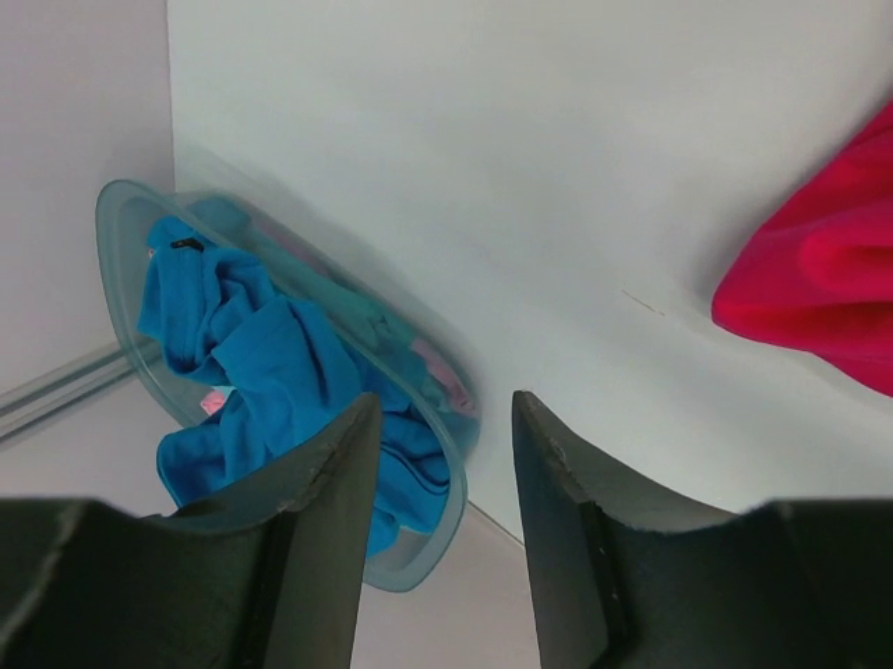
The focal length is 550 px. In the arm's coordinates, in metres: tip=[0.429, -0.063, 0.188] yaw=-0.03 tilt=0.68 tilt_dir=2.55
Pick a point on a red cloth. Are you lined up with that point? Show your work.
Red cloth: at (807, 286)
Going straight down, the gripper lands at: (639, 227)
Error right in the image ≈ 0.076 m
Error up in the image ≈ 0.002 m
Image right, in the arm's axes = (cos(yaw), sin(yaw)) = (cos(-0.03), sin(-0.03)) = (1.000, -0.030)
Image up, in the arm's axes = (-sin(yaw), cos(yaw)) = (0.030, 1.000)
Move = error right × image right + error up × image up = 0.076 × (1.000, -0.030) + 0.002 × (0.030, 1.000) = (0.076, 0.000) m
Target = tip + move = (0.429, -0.063) + (0.076, 0.000) = (0.505, -0.063) m
Length of the move = √(0.076² + 0.000²) = 0.076 m
Lined up (within 0.02 m)? 0.076 ≥ 0.02, so no
